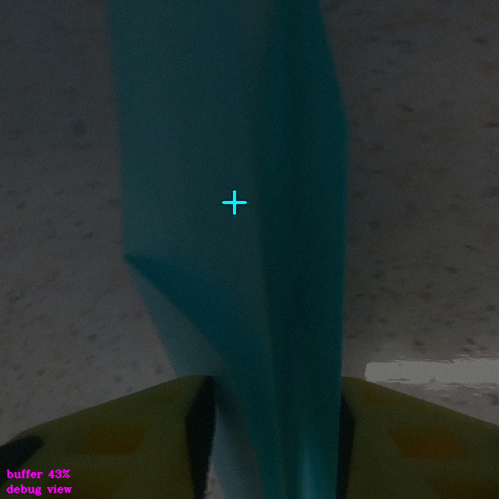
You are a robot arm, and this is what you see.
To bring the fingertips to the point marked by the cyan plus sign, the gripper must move 1.1 cm left, 2.9 cm up and 4.5 cm forward.
